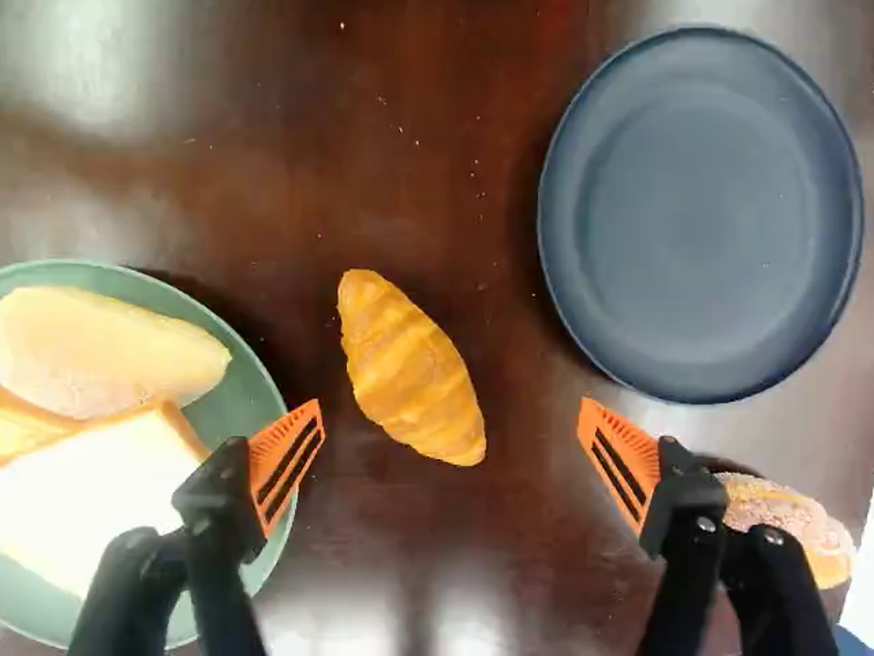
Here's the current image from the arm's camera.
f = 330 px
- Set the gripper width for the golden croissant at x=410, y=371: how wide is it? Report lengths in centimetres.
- roughly 6.6 centimetres
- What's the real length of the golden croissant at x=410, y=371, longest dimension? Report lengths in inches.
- Around 4.8 inches long.
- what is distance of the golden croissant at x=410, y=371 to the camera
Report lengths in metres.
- Roughly 0.181 metres from the viewpoint.
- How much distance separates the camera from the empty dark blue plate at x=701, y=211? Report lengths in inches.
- The camera is 9.1 inches from the empty dark blue plate at x=701, y=211.
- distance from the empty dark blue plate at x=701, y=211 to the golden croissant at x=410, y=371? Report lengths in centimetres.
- Approximately 23.6 centimetres.
